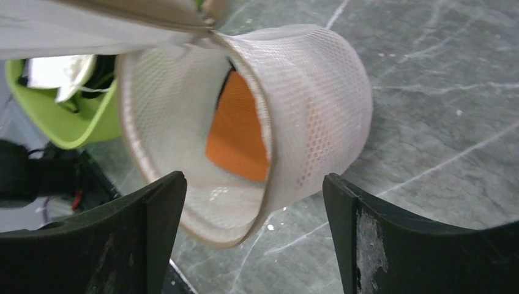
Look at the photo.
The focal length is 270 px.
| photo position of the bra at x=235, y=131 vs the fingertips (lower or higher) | Higher. |
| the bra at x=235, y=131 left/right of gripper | Left. |
